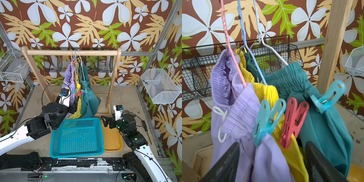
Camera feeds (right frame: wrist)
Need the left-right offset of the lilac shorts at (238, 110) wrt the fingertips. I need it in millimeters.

Left by 40 mm.

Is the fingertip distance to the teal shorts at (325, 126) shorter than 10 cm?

Yes.

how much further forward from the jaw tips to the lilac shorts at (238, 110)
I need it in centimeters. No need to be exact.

3 cm.

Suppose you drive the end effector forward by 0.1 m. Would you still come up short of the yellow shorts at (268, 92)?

No.

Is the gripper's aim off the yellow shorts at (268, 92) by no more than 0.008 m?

No.

